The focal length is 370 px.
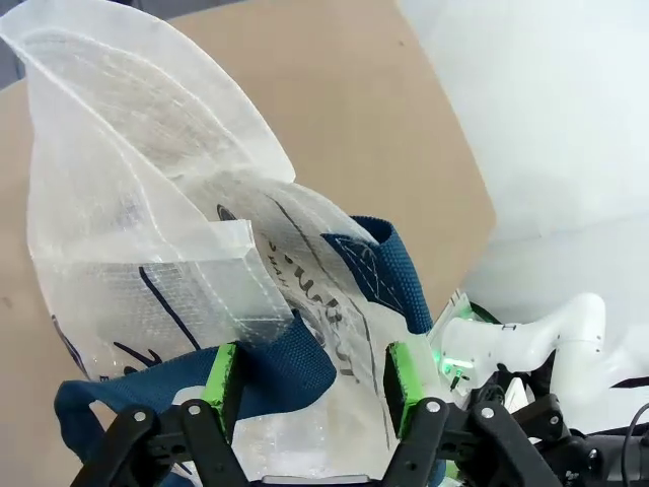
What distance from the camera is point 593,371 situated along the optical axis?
474 millimetres

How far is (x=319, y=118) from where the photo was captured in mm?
486

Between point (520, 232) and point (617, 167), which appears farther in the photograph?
point (520, 232)

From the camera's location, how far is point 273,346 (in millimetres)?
135

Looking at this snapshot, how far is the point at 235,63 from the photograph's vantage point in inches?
16.00

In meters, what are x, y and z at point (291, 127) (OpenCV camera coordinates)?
(-0.040, -0.154, 0.454)

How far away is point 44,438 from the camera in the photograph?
0.805 feet

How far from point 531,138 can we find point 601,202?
0.26 m

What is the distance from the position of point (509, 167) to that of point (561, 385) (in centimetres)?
62.8

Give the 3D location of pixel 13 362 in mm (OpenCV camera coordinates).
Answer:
(-284, 105, 240)

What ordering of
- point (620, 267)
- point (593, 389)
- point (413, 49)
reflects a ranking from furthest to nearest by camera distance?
point (620, 267) > point (413, 49) > point (593, 389)

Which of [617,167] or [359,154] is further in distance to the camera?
[617,167]

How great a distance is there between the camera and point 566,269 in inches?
37.67

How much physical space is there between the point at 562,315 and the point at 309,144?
51.3 cm

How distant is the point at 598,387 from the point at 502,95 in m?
0.72

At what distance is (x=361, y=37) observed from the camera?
56.3cm

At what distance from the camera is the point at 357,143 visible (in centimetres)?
52.7

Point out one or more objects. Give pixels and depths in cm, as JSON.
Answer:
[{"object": "bunched navy handle", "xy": [295, 366], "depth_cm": 13.4}]
